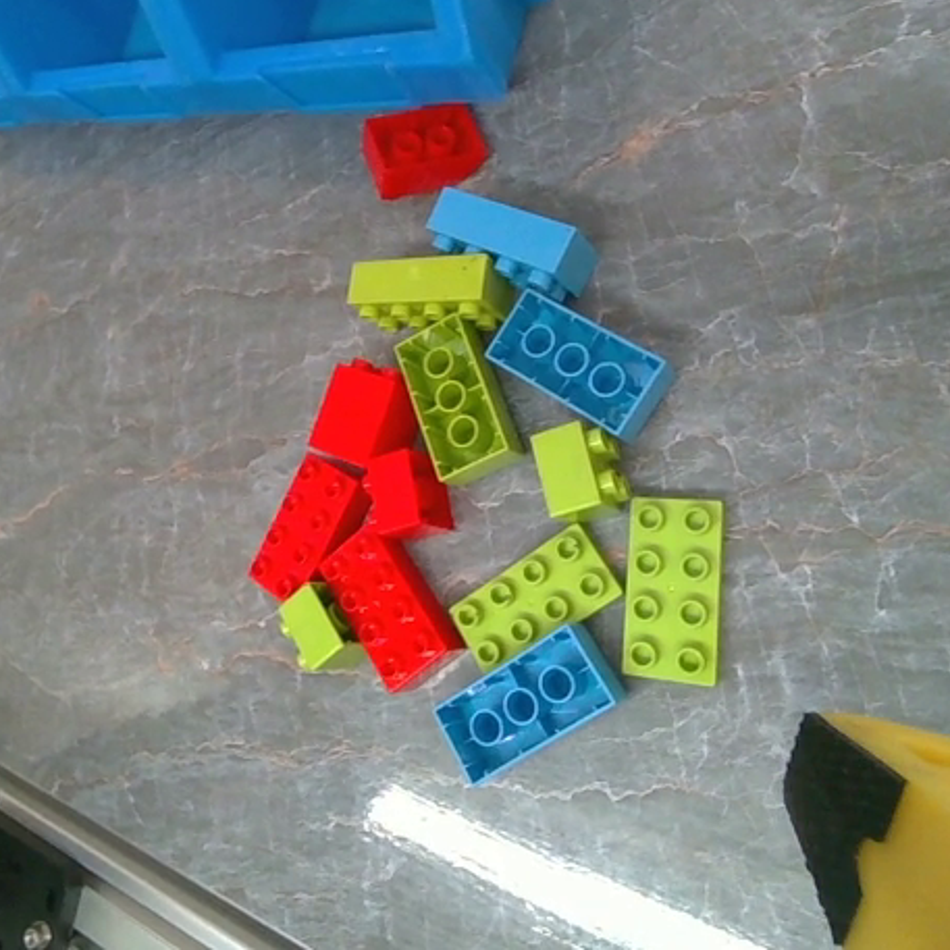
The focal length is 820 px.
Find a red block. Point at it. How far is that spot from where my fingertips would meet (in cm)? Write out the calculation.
Where the fingertips would meet: at (388, 750), depth ≈ 9.3 cm
Red block: at (420, 150), depth ≈ 36.2 cm
Forward = object depth - fingertip depth = 36.2 - 9.3 = 26.9 cm
Right of the fingertips ≈ 1.6 cm
Down from the fingertips ≈ -16.6 cm
Distance = √(forward² + right² + down²) = √(26.9² + 1.6² + (-16.6)²) = 31.7 cm
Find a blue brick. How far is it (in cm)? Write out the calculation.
Pixel: (558, 684)
Opposite edges: (454, 749), (603, 657)
Size in pixels = √((603 - 454)² + (749 - 657)²) = 175 px
True size ≈ 6.6 cm
Distance from the camera = focal length × true size / size in pixels = 820 × 6.6 / 175 = 30.9 cm
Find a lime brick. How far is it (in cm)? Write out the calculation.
Pixel: (674, 570)
Opposite edges: (669, 679), (679, 498)
Size in pixels = √((679 - 669)² + (679 - 498)²) = 181 px
True size ≈ 6.3 cm
Distance from the camera = focal length × true size / size in pixels = 820 × 6.3 / 181 = 28.5 cm
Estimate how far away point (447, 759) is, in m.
0.326
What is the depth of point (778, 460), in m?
0.284
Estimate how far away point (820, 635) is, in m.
0.268
